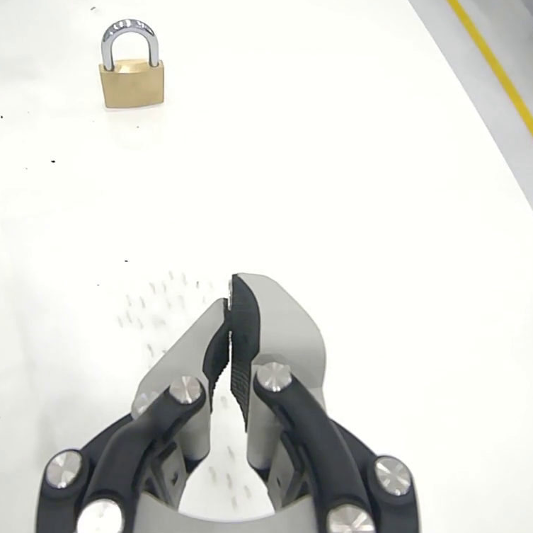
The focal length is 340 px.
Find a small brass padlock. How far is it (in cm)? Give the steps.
Location: (128, 81)
Opposite edges: (132, 19), (132, 107)
Span in the image = 107 − 19 = 88 px
Real span ≈ 6.0 cm
Depth = focal length × real span / span in the image = 340 × 6.0 / 88 = 23.2 cm
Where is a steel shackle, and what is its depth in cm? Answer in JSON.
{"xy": [128, 25], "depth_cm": 19.6}
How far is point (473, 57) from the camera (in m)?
1.556
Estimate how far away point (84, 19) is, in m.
0.269
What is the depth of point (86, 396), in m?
0.195
